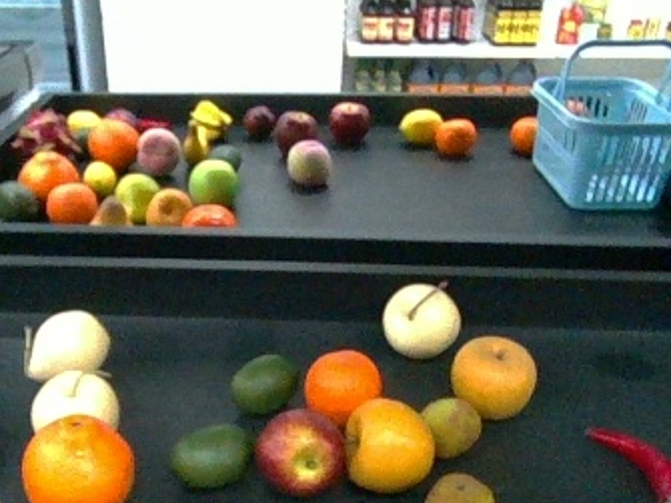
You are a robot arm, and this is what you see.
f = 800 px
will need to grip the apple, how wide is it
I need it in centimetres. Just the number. 8.1
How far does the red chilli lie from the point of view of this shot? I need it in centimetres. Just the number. 76.8
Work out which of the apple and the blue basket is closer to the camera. apple
